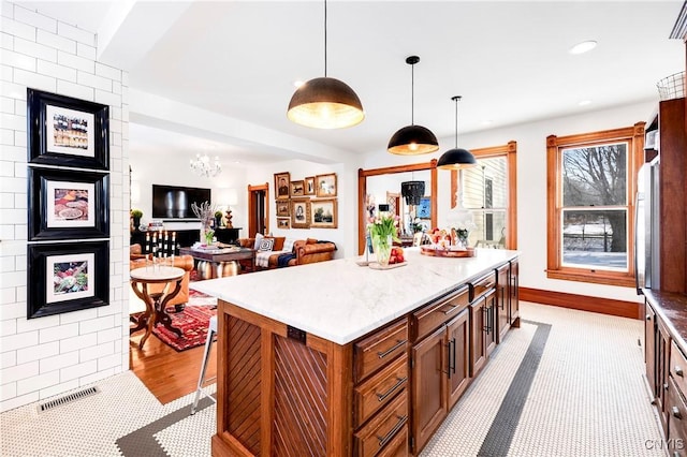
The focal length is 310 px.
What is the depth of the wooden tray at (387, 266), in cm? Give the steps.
Edges: (367, 266), (406, 265)
Real size ≈ 30.2 cm
Apparent size = √((406 - 367)² + (266 - 265)²) = 39 px
Distance from the camera = focal length × real size / apparent size = 310 × 30.2 / 39 = 240.1 cm
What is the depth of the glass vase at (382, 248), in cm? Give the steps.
Edges: (385, 236), (385, 266)
Real size ≈ 22.9 cm
Apparent size = 266 - 236 = 30 px
Distance from the camera = focal length × real size / apparent size = 310 × 22.9 / 30 = 236.6 cm
